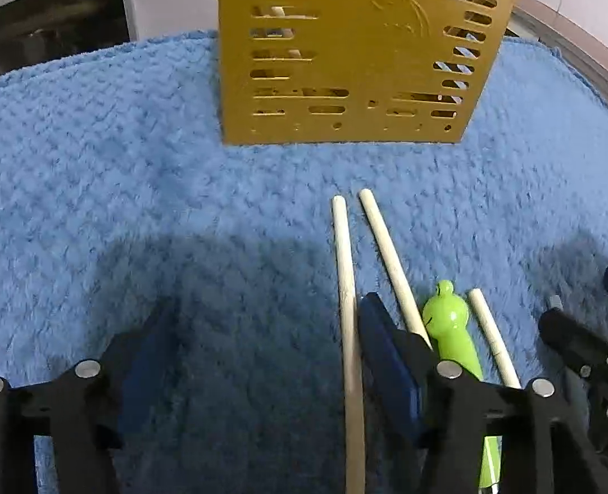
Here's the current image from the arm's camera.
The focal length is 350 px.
Question: Is the separation between the point at <339, 158> and the camera under 0.1 meters?
Answer: no

Question: What is the direct line distance between the point at <339, 158> and the point at <239, 381>?
Answer: about 0.122 meters

Question: The point at <479, 198> vs the point at <380, 343>: is the first one farther from the camera?
Answer: yes

Question: Any idea how far the point at <406, 297> is from the point at <380, 343>?
Answer: about 0.040 meters

Question: how about the point at <406, 297>, is it farther than 0.07 meters from the camera
Answer: yes

Question: From this vantage point, how far off is the point at <141, 2>?
Answer: about 0.713 meters

Question: please estimate depth for the point at <363, 172>
Answer: about 0.175 meters

Question: Range to the point at <239, 381>?
Answer: about 0.111 meters

